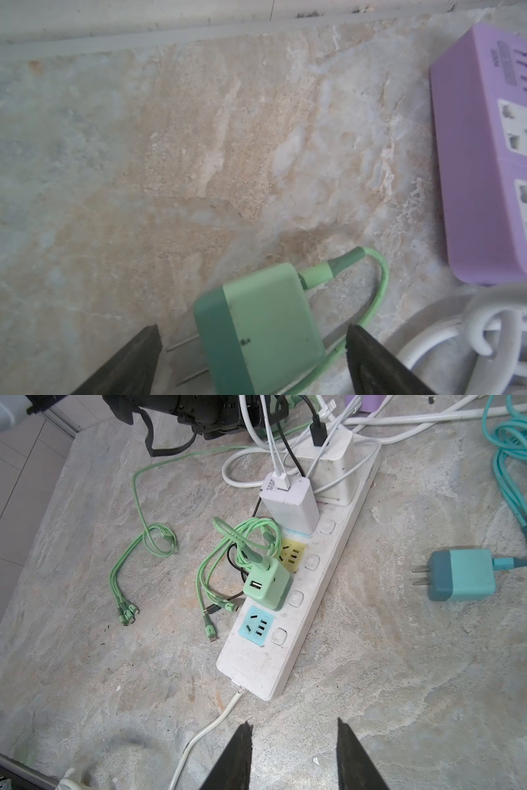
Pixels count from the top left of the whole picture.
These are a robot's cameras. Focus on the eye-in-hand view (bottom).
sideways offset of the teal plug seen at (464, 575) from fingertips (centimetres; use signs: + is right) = 15.4
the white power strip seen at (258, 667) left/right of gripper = left
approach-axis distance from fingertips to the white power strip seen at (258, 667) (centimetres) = 12.4
